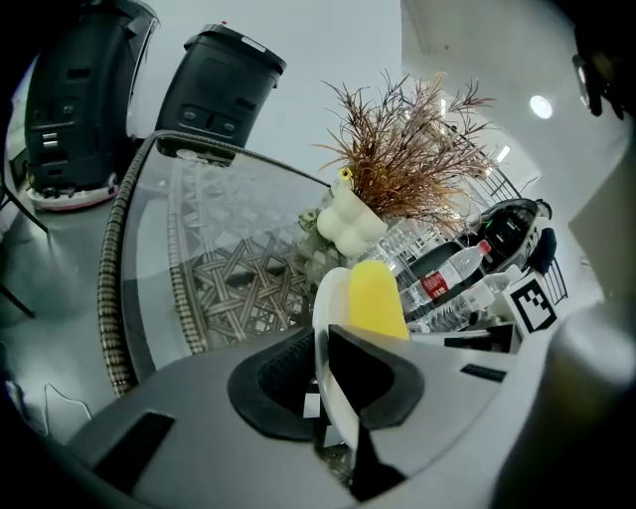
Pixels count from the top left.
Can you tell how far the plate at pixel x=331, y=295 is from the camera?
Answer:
0.126 m
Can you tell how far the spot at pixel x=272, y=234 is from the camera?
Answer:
0.183 m
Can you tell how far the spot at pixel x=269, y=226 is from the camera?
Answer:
0.188 m
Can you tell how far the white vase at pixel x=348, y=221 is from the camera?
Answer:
0.204 m
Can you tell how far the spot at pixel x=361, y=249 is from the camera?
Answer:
0.228 m
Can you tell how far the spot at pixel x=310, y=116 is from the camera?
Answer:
1.361 m
